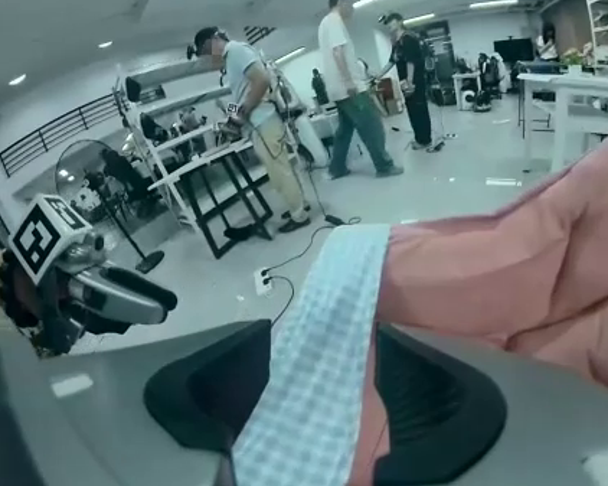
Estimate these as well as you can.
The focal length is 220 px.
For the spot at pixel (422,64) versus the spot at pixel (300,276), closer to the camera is the spot at pixel (300,276).
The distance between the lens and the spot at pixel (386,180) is 1.85 m.
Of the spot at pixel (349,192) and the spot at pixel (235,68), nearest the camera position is the spot at pixel (235,68).
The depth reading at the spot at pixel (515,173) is 1.21 m.
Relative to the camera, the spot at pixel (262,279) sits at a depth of 1.37 m.
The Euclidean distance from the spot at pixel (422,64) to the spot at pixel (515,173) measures 1.55 m.
